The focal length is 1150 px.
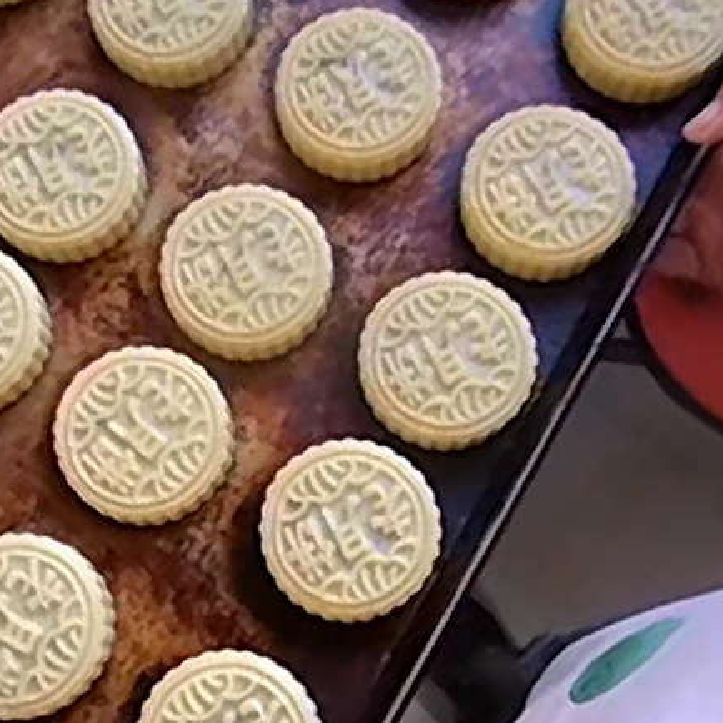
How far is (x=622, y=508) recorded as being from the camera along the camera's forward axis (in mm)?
1403

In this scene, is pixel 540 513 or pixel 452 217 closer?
pixel 452 217

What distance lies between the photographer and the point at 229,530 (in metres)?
0.48

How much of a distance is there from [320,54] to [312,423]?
0.526ft

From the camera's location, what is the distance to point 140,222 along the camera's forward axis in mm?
512

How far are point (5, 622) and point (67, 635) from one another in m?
0.03

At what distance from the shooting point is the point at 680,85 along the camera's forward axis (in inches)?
20.34

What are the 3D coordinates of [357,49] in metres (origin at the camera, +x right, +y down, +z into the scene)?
(-0.002, -0.135, 0.507)

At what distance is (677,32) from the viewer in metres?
0.51

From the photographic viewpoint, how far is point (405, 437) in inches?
18.96

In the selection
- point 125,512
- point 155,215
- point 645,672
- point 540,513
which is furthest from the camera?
point 540,513

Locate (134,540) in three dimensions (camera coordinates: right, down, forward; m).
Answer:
(-0.096, 0.075, 0.478)

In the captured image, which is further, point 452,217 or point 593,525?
point 593,525

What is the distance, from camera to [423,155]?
0.52 meters

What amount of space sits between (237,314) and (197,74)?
118mm

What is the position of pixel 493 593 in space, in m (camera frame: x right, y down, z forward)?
(0.156, 0.276, 1.362)

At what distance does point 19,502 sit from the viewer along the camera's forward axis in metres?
0.48

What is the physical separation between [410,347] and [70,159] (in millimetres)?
167

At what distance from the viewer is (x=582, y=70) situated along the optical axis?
0.53m

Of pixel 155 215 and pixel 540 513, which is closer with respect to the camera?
pixel 155 215

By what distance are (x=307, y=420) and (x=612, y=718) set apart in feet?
0.69

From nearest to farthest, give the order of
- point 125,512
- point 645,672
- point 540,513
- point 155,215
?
1. point 645,672
2. point 125,512
3. point 155,215
4. point 540,513

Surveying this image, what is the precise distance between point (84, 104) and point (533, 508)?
997 millimetres
